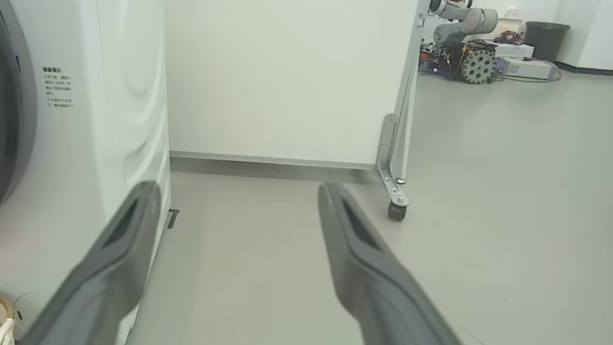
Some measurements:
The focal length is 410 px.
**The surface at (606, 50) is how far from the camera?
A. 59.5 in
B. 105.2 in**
B. 105.2 in

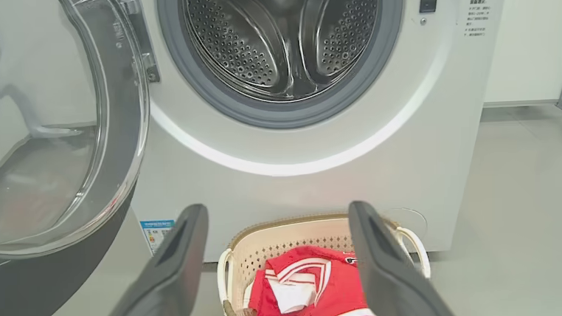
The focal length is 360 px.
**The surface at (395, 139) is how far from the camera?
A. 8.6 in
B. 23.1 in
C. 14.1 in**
B. 23.1 in

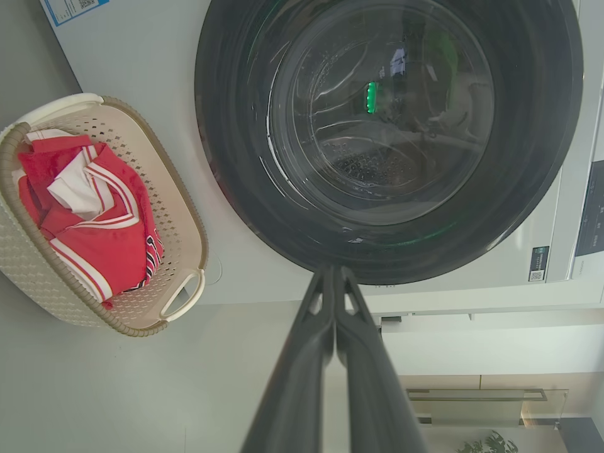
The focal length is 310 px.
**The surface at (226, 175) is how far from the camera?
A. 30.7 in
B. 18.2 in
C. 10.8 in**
B. 18.2 in

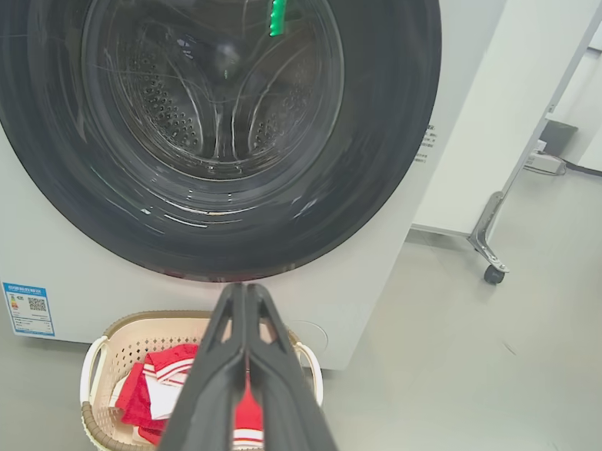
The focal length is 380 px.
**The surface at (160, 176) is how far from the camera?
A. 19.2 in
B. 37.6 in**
A. 19.2 in

